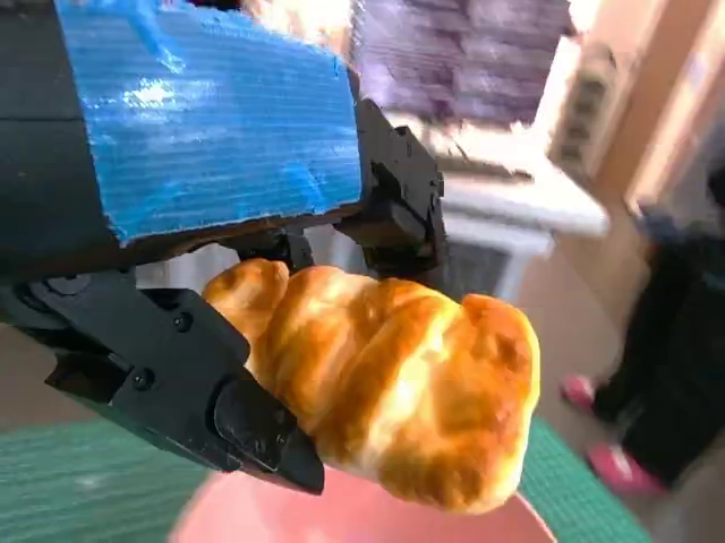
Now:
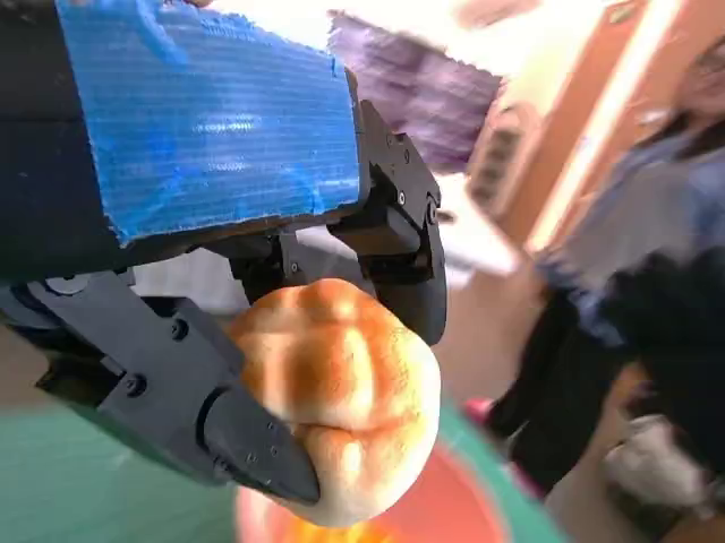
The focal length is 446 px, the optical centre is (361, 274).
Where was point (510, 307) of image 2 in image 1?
[610, 273]
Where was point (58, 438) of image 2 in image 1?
[37, 459]
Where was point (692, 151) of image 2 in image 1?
out of view
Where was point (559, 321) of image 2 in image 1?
[670, 283]
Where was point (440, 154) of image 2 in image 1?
[500, 104]
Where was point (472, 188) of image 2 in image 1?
[555, 145]
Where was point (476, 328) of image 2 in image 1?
[571, 300]
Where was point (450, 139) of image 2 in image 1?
[512, 86]
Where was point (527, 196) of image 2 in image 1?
[621, 147]
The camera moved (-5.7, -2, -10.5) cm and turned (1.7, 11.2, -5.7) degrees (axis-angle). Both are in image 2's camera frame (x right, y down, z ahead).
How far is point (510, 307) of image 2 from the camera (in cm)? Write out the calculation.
In image 1: (610, 273)
Lens distortion: small
With the camera's turn undone = (610, 273) rotated by (-1.7, -11.2, 5.7) degrees = (504, 304)
Disparity in x = 504 − 510 = -6 px, too small to triangulate
Depth ≈ 293.3 cm
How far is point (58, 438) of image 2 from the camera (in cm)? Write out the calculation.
In image 1: (37, 459)
Lens distortion: small
With the camera's turn undone = (37, 459) rotated by (-1.7, -11.2, 5.7) degrees = (-150, 468)
Disparity in x = -150 − 58 = -208 px
Pixels from centre = -150 − 361 = -511 px
Depth = (focal length × move right − pixels from centre × move ahead) / disparity = (446 × (-5.7) − (-511) × (-10.5)) / (-208) = (-2542.2 − 5365.5) / (-208) = -7907.7 / (-208) = 38.0 cm
